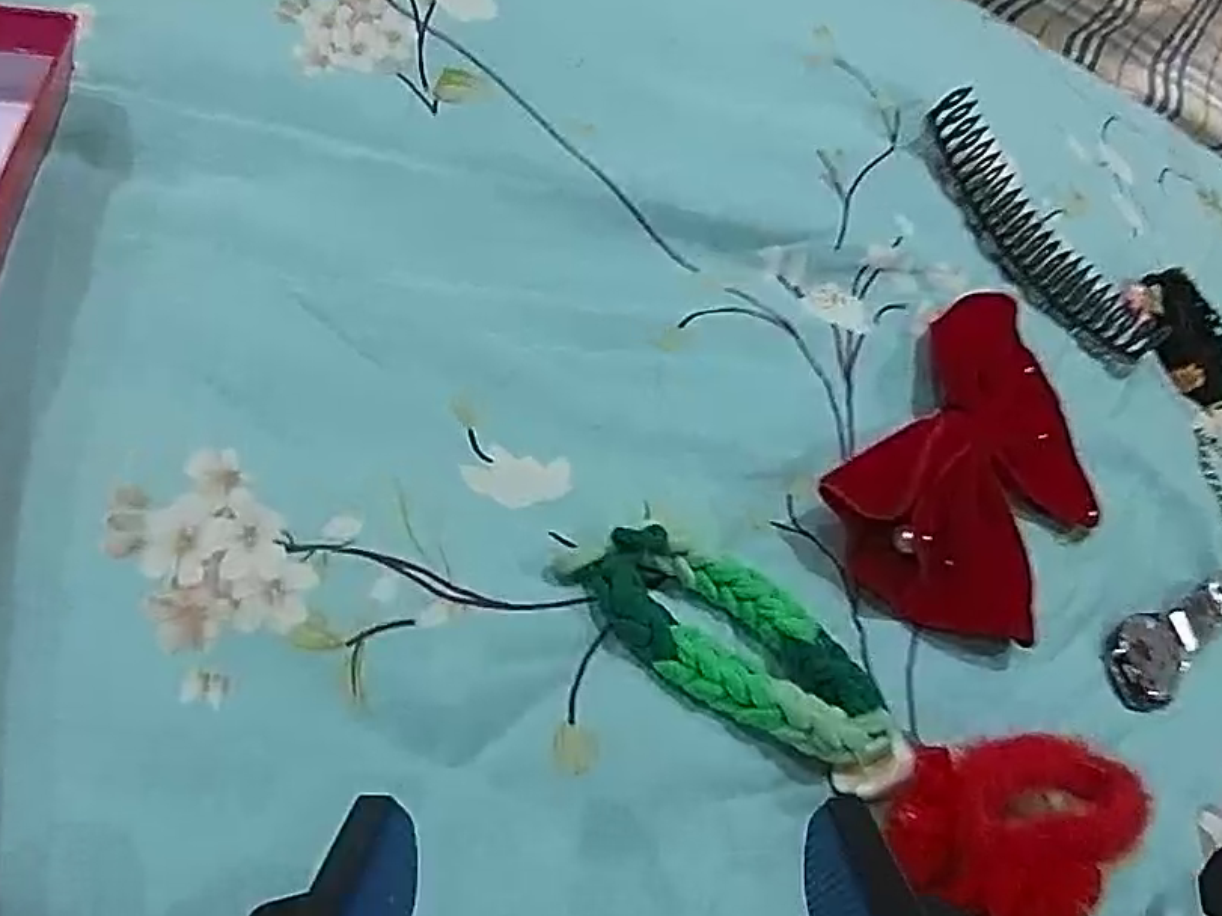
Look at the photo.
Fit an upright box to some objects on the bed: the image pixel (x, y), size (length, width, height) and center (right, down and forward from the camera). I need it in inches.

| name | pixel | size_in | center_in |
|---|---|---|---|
| green braided bracelet | [814, 699] | [3.1, 1.3, 1.0] | [1.2, 1.7, 8.3] |

